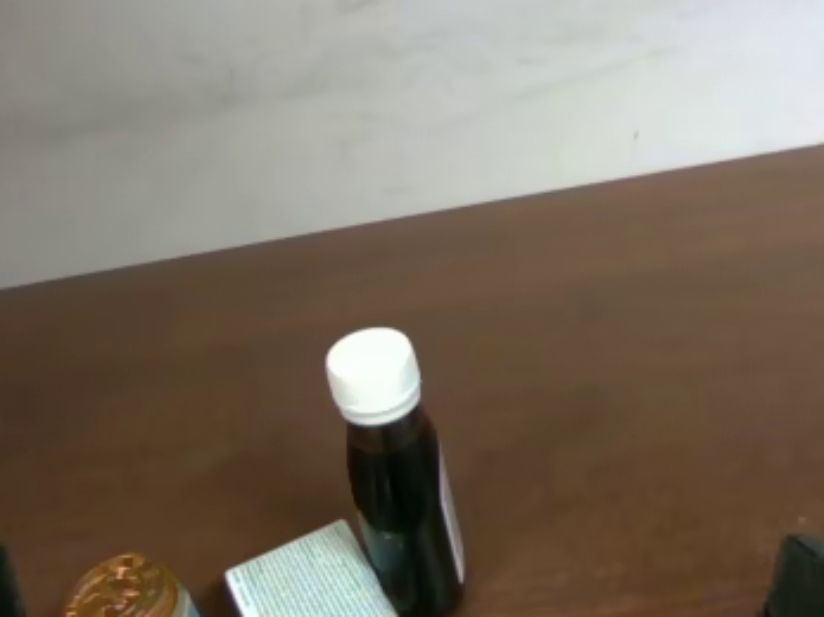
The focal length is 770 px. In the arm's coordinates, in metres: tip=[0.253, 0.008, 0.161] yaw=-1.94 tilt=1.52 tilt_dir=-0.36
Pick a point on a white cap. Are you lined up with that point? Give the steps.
White cap: at (374, 373)
Going straight down, the gripper lands: below the image
Error right in the image ≈ -0.021 m
Error up in the image ≈ 0.141 m
Image right, in the arm's axes = (cos(yaw), sin(yaw)) = (cos(-1.94), sin(-1.94)) = (-0.361, -0.933)
Image up, in the arm's axes = (-sin(yaw), cos(yaw)) = (0.933, -0.361)
Move = error right * image right + error up * image up = -0.021 * (-0.361, -0.933) + 0.141 * (0.933, -0.361) = (0.139, -0.031) m
Target = tip + move = (0.253, 0.008) + (0.139, -0.031) = (0.392, -0.023) m
Distance to move = sqrt(0.139^2 + (-0.031)^2) = 0.142 m
Lined up (within 0.02 m)? 0.142 >= 0.02, so no
